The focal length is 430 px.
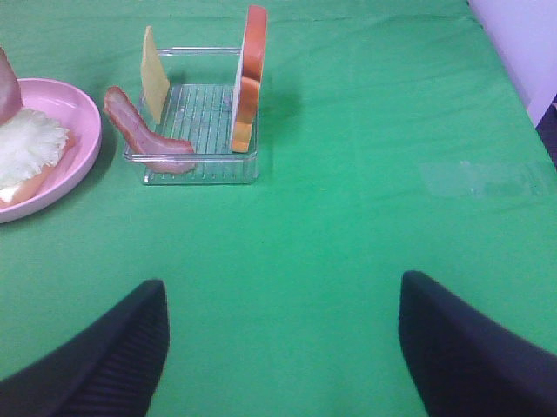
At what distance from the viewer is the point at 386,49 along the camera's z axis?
62.7cm

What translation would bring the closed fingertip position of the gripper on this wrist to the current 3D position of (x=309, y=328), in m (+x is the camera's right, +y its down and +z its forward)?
(0.025, 0.082, 0.244)

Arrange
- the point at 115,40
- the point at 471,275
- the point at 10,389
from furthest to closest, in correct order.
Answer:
the point at 115,40, the point at 471,275, the point at 10,389

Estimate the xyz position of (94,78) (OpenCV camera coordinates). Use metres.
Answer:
(-0.243, -0.152, 0.580)

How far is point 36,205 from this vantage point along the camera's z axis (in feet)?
1.38

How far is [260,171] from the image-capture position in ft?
1.56

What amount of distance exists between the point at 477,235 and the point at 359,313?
0.483 ft

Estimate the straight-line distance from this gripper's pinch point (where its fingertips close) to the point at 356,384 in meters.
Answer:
0.25

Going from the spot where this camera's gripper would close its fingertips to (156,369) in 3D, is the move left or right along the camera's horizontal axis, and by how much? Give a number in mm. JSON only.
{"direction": "left", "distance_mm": 30}

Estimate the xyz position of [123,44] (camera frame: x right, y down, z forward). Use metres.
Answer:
(-0.223, -0.213, 0.630)

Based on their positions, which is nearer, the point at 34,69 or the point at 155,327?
the point at 155,327

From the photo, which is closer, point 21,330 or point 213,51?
point 21,330

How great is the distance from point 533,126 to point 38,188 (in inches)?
22.00

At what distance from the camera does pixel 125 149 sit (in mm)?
440

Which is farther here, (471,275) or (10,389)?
(471,275)

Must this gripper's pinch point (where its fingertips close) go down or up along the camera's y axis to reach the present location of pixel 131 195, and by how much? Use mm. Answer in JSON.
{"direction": "up", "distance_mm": 29}

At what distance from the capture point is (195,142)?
50.5 cm

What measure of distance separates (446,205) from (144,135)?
1.042ft

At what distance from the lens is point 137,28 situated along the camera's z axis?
0.66 m

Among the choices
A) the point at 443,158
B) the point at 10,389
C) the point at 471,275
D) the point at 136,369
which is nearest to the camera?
the point at 10,389

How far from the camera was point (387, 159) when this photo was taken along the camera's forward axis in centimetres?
49.0

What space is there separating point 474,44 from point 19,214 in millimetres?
617

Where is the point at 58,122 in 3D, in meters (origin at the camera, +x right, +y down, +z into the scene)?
(-0.246, -0.078, 0.491)

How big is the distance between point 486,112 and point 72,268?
1.621ft

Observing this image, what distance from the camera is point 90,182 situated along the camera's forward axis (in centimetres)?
46.5

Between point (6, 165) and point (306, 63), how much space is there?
0.38 meters

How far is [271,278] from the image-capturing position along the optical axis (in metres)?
0.39
